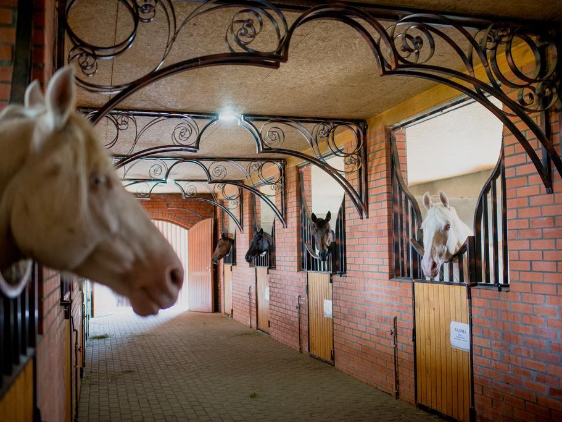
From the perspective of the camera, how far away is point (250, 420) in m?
4.68

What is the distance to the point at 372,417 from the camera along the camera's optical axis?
4.58 meters

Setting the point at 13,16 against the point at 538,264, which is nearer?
the point at 13,16

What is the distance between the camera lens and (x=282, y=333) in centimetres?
856

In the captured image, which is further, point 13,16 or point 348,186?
point 348,186

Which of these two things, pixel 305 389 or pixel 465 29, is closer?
pixel 465 29

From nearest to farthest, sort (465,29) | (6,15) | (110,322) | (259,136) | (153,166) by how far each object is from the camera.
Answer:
1. (6,15)
2. (465,29)
3. (259,136)
4. (153,166)
5. (110,322)

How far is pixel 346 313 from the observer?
248 inches

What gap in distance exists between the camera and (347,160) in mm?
6000

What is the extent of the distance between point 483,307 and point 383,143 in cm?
224

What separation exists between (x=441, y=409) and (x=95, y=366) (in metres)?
5.04

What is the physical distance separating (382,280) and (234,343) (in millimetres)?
4093

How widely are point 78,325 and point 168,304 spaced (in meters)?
4.56

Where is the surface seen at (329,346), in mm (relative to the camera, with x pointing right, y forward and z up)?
(661, 6770, -1837)

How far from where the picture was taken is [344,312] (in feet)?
20.8

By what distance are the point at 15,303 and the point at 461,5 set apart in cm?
293

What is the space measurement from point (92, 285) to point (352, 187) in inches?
173

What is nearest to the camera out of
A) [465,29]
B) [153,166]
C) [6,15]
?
[6,15]

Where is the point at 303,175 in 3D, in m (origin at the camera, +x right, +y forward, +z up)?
(0.37, 8.08, 0.57)

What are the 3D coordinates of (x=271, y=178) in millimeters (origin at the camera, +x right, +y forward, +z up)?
(-170, 9313, 596)

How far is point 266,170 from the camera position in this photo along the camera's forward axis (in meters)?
9.96

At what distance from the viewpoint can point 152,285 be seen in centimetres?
131

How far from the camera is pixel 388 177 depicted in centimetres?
542
